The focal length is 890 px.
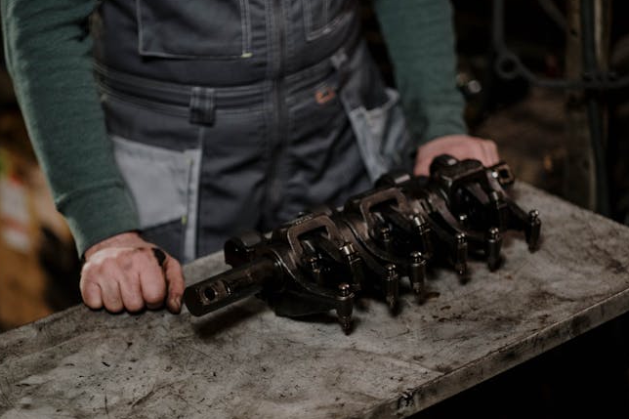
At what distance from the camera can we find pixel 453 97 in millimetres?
1548

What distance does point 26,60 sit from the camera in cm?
123

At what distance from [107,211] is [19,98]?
21cm

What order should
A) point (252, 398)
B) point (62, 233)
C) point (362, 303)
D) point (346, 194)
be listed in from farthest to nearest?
1. point (62, 233)
2. point (346, 194)
3. point (362, 303)
4. point (252, 398)

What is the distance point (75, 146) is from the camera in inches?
49.0

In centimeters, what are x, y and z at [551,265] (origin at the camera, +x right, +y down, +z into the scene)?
(33, 8, 126)

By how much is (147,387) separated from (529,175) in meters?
1.22

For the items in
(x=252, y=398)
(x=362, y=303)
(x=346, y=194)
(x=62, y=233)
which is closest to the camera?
(x=252, y=398)

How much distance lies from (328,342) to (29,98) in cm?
54

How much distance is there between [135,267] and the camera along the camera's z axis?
3.84ft

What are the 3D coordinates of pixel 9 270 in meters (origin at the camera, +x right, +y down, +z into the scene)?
(-1.01, 0.20, 2.93)

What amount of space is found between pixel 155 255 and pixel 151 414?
0.86 feet

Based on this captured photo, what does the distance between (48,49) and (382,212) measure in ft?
1.70

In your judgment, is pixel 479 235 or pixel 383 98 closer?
pixel 479 235

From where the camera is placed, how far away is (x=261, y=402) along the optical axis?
101 cm

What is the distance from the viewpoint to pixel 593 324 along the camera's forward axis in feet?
3.79

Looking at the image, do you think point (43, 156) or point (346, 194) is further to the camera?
point (346, 194)

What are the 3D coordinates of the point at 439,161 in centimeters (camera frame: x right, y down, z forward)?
(18, -7, 131)

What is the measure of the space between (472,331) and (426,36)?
62 cm

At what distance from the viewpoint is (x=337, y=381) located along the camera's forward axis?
104cm

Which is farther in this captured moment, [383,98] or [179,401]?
[383,98]

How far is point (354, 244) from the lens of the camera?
45.2 inches

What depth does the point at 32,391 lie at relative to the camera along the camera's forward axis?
1045mm
